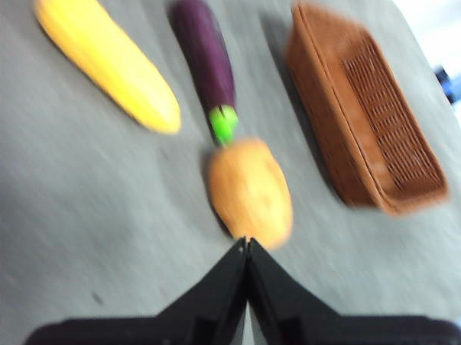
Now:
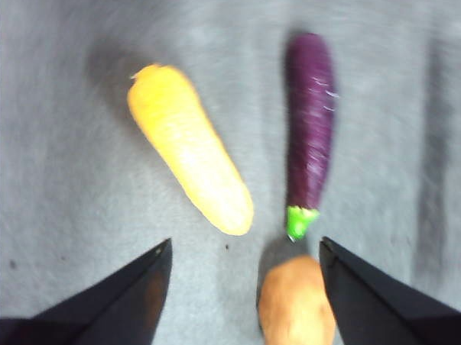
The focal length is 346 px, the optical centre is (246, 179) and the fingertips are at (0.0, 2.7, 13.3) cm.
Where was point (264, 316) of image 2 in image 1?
[221, 200]
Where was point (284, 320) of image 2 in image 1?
[240, 182]
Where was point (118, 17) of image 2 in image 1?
out of view
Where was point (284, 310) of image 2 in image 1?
[236, 175]
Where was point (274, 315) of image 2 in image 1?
[230, 187]
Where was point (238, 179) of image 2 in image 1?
[160, 77]
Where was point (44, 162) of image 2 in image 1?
out of view
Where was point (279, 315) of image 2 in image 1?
[234, 182]
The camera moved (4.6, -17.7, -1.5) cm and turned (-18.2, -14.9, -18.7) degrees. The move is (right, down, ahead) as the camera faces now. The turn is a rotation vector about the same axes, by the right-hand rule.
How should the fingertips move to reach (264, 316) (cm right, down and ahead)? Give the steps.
Match in image 1: (221, 200)
Lens distortion: small
With the camera's turn undone = (221, 200) rotated by (18.2, 14.9, 18.7) degrees = (325, 95)
Parallax in y = 95 - 316 = -221 px
Pixels from centre = 95 - 179 = -84 px
Depth = (focal length * move down - pixels from centre * move ahead) / parallax = (346 * (-17.7) - (-84) * (-1.5)) / (-221) = (-6124.2 - 126) / (-221) = -6250.2 / (-221) = 28.3 cm
Right of the camera = (x - centre x) * depth / focal length = (264 - 246) * 28.3 / 346 = 1.5 cm
Down from the camera = (y - centre y) * depth / focal length = (316 - 179) * 28.3 / 346 = 11.2 cm
Offset = (right, down, depth) - fingertips = (1.5, 11.2, 28.3) - (0.0, 2.7, 13.3) = (1.5, 8.5, 15.0) cm
Between the fingers? no
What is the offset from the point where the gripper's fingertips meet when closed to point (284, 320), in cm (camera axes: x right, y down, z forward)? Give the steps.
Match in image 1: (240, 182)
Lens distortion: small
With the camera's turn undone = (240, 182) rotated by (18.2, 14.9, 18.7) degrees = (351, 82)
Parallax in y = 82 - 320 = -238 px
Pixels from centre = 82 - 179 = -97 px
Depth = (focal length * move down - pixels from centre * move ahead) / parallax = (346 * (-17.7) - (-97) * (-1.5)) / (-238) = (-6124.2 - 145.5) / (-238) = -6269.7 / (-238) = 26.3 cm
Right of the camera = (x - centre x) * depth / focal length = (284 - 246) * 26.3 / 346 = 2.9 cm
Down from the camera = (y - centre y) * depth / focal length = (320 - 179) * 26.3 / 346 = 10.7 cm
Offset = (right, down, depth) - fingertips = (2.9, 10.7, 26.3) - (0.0, 2.7, 13.3) = (2.9, 8.0, 13.0) cm
Between the fingers? no
